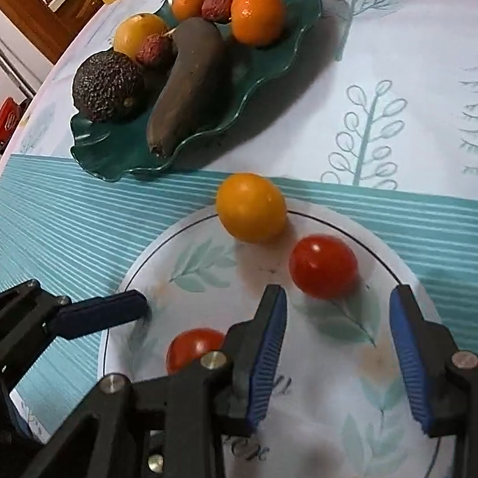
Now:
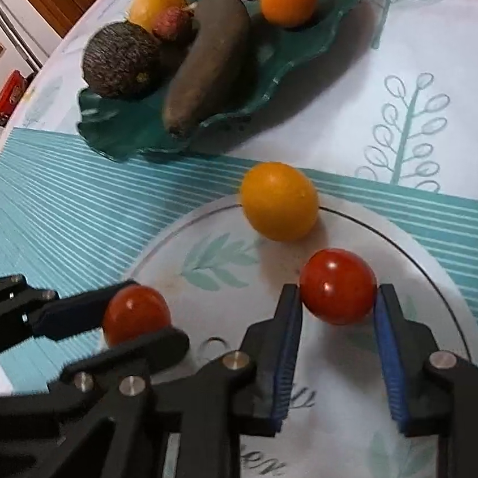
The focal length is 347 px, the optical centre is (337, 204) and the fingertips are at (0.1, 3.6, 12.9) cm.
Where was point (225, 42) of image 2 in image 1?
[200, 65]
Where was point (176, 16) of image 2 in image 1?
[156, 43]
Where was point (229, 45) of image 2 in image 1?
[204, 68]
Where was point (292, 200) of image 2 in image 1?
[261, 206]
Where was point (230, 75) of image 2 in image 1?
[206, 96]
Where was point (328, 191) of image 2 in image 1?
[296, 196]
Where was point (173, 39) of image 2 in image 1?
[155, 64]
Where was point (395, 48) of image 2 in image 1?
[357, 58]
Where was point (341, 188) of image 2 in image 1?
[308, 192]
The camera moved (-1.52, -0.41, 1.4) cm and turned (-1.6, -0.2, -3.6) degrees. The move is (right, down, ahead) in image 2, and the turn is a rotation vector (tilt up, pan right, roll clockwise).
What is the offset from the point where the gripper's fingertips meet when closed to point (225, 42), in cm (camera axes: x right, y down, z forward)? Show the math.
Match in image 1: (200, 65)
Lens distortion: too large to triangulate
Depth by eye ≈ 16.8 cm
Right of the camera ≈ -6.1 cm
Down from the camera ≈ -8.9 cm
From the fingertips = (right, down, depth) - fingertips = (-6.1, -8.9, 16.8) - (0.1, 3.6, 12.9) = (-6.2, -12.5, 3.9) cm
Is that point where the fingertips would close? no
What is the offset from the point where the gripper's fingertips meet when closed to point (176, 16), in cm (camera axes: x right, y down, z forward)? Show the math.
Match in image 1: (156, 43)
Lens distortion: too large to triangulate
Depth by eye ≈ 21.1 cm
Right of the camera ≈ -12.0 cm
Down from the camera ≈ -14.0 cm
From the fingertips = (right, down, depth) - fingertips = (-12.0, -14.0, 21.1) - (0.1, 3.6, 12.9) = (-12.1, -17.6, 8.2) cm
Is that point where the fingertips would close? no
